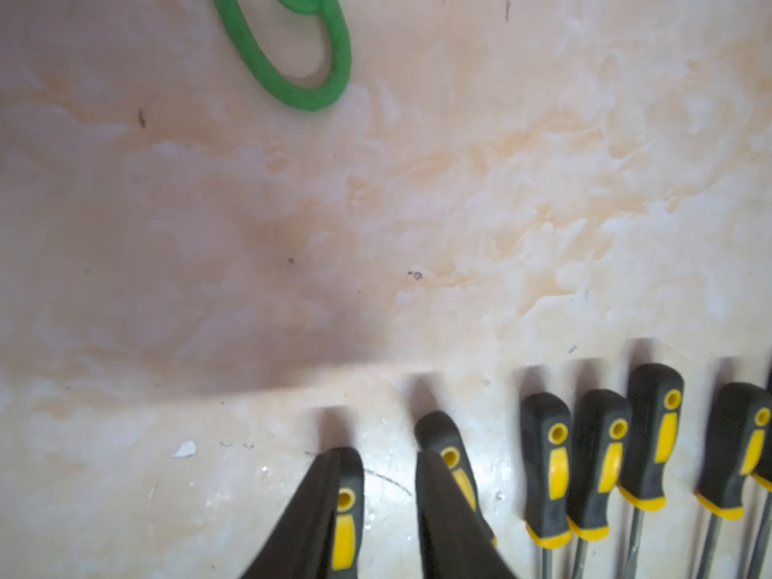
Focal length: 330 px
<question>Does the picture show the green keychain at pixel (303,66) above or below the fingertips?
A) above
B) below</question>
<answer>A)</answer>
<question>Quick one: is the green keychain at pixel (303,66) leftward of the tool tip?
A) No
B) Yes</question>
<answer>B)</answer>
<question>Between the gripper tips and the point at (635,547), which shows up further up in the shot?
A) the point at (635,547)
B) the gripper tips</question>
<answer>B)</answer>
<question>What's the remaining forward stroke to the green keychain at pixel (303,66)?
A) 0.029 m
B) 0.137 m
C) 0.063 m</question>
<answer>C)</answer>
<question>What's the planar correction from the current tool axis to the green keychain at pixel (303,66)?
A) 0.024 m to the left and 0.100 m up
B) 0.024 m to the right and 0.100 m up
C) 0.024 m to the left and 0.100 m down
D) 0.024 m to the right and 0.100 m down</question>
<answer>A)</answer>
